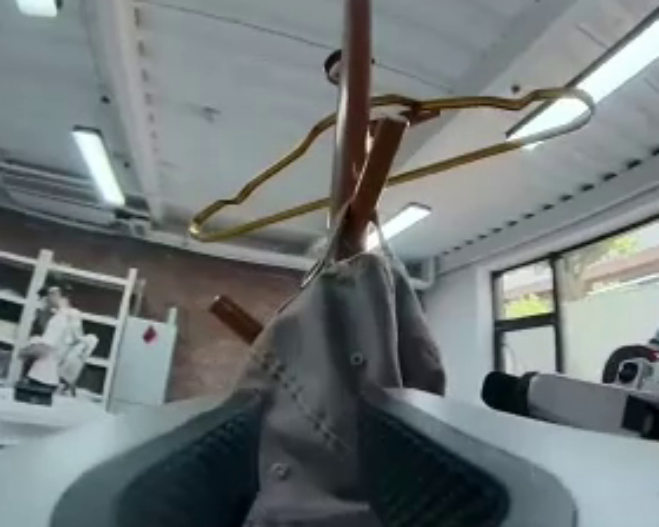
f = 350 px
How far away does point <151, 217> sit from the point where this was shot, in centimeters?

I'd estimate 393.0 centimeters.

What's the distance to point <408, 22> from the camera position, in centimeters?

Roughly 152.3 centimeters.

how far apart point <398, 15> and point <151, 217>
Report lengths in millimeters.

approx 3552 millimeters

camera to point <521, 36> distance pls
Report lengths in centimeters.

The camera is 141.0 centimeters from point <521, 36>.

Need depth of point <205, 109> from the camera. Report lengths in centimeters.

It's roughly 228.5 centimeters from the lens.

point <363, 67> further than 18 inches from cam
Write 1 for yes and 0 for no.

0

